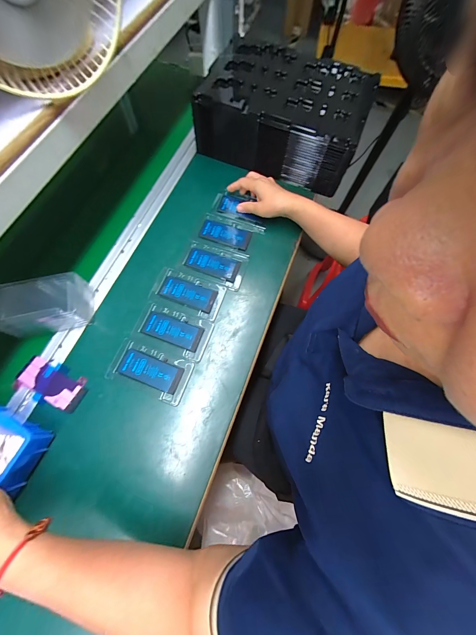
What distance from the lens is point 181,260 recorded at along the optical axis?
1.629ft

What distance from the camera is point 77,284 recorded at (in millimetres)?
437

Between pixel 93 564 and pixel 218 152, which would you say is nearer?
pixel 93 564

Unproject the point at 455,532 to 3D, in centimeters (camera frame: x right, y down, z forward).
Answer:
(10.8, 10.7, 12.7)

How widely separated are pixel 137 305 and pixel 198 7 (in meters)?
0.595

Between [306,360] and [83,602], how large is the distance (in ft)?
1.056

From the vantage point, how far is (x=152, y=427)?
1.330ft

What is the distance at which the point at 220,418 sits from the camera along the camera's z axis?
41.2cm

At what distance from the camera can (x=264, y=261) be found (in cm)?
50.9

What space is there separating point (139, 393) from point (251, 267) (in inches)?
11.93

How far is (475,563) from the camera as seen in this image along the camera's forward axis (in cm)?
11.9

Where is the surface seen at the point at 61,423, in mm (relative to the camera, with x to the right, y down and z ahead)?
(-275, 164, 397)

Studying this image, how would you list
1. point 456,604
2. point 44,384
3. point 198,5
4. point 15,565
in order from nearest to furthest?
point 456,604, point 15,565, point 44,384, point 198,5

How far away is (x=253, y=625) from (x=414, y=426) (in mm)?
198

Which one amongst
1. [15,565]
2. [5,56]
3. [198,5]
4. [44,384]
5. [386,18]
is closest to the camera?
[15,565]

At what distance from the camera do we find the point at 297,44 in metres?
1.972

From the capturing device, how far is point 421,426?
148 millimetres

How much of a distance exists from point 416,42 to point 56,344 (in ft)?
3.217

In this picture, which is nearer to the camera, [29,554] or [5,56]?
[29,554]

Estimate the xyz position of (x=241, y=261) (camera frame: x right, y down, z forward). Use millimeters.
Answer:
(7, -111, 503)

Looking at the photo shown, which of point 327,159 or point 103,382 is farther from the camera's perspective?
point 327,159

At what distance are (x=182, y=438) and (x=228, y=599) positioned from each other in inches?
8.09

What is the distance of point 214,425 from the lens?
40.7 cm
